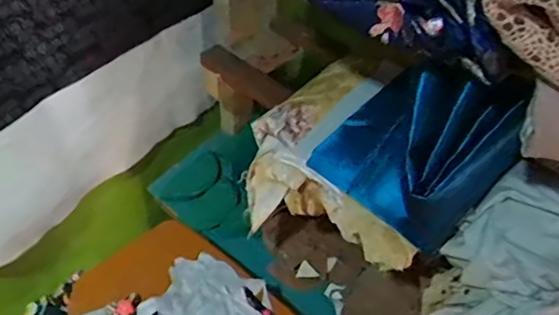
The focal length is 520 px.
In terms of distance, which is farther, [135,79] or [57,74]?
[135,79]

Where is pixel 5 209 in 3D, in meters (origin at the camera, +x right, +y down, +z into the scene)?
(-0.414, 0.078, 0.789)

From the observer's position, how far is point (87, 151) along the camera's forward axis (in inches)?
33.78

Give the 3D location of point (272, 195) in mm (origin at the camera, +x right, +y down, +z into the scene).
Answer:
(-9, 49, 666)

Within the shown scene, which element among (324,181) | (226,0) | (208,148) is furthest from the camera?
(208,148)

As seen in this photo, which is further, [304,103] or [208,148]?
[208,148]

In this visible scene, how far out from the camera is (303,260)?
82.7 cm

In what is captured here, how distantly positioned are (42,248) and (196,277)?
467 mm

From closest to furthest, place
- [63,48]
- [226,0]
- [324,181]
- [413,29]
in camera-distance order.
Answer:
[413,29] < [324,181] < [63,48] < [226,0]

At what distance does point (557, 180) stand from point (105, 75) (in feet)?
2.14

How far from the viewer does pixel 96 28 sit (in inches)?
28.07

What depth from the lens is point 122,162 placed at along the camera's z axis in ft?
2.99

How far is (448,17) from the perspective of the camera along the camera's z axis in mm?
452

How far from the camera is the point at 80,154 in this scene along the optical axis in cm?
85.3

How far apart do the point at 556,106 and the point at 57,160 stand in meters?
0.71

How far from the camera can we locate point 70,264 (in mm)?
1049

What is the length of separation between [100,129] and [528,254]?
66.3 cm

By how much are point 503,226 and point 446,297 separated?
11.0cm

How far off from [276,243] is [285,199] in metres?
0.20

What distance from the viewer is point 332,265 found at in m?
0.83

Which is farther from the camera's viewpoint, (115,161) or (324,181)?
(115,161)

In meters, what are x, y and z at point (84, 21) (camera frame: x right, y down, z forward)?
(-0.259, -0.181, 0.692)

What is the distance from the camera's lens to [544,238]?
0.52m
